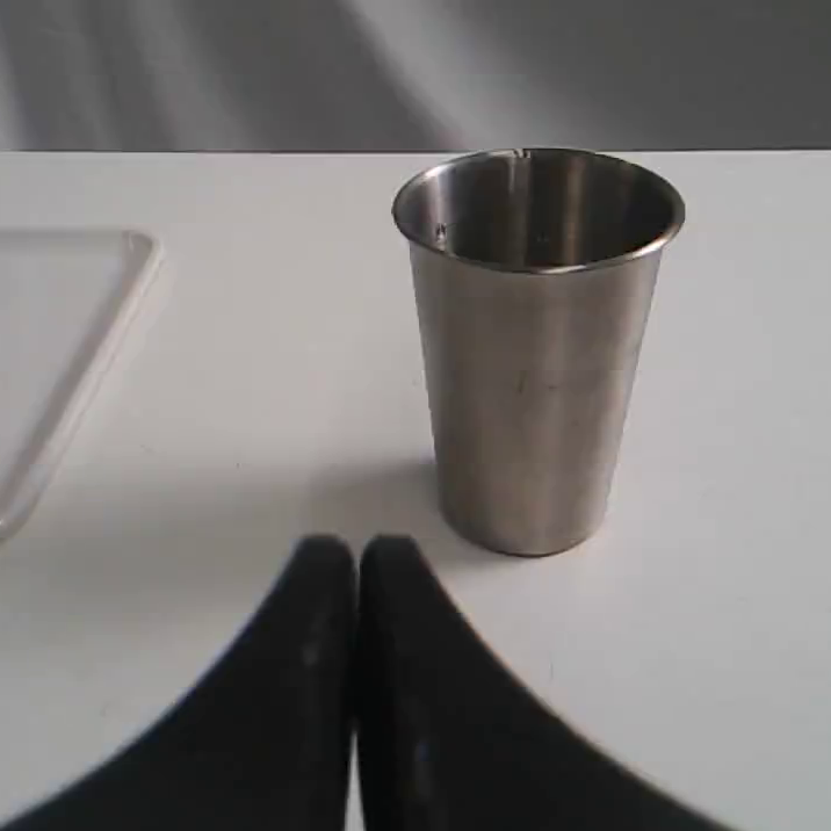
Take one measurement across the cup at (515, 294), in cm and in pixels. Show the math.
Physical size ≈ 14.0 cm
Edges: (453, 526), (555, 148)
Size in pixels = √((555 − 453)² + (526 − 148)²) = 392 px
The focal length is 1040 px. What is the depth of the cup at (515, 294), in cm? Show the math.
Depth = focal length × physical size ÷ size in pixels = 1040 × 14.0 ÷ 392 = 37.1 cm
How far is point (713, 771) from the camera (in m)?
0.30
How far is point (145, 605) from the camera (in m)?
0.36
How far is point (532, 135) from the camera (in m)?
1.07
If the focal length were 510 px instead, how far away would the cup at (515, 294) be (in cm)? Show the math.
Depth = focal length × physical size ÷ size in pixels = 510 × 14.0 ÷ 392 = 18.2 cm
